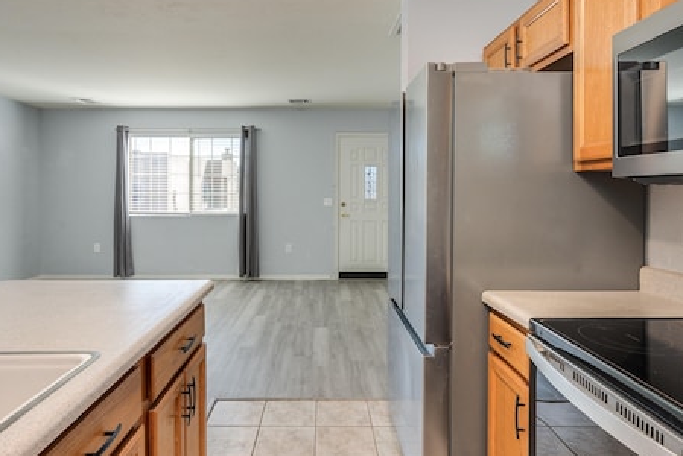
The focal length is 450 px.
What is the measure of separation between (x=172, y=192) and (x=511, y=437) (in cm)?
586

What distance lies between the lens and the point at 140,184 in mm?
6376

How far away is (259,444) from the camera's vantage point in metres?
2.28

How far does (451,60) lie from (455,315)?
1596mm

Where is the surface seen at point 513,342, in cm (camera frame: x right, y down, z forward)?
(55, 37, 151)

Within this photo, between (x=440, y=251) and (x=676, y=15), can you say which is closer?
(x=676, y=15)

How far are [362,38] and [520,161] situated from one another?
2199 millimetres

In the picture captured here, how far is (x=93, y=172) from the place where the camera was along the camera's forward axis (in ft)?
20.7

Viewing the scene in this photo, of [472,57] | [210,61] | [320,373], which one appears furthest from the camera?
[210,61]

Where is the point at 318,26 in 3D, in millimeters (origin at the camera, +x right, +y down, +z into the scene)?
(-168, -1449, 3179)

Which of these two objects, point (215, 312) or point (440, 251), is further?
point (215, 312)

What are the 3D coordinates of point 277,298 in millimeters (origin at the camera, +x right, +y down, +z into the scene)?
(-759, 821, 5350)

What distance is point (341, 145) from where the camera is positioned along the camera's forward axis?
21.3 feet

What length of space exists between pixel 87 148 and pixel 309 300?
3928mm

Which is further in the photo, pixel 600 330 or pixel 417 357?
pixel 417 357

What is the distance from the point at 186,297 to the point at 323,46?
270 centimetres

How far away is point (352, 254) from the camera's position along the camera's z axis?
6568 mm

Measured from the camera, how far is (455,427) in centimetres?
174

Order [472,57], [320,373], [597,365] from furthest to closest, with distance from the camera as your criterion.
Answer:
[320,373], [472,57], [597,365]

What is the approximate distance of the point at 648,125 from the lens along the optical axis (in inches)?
49.7

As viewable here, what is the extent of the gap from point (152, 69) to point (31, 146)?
3120mm

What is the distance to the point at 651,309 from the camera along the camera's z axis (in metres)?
1.51

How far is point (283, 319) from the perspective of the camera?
4464mm
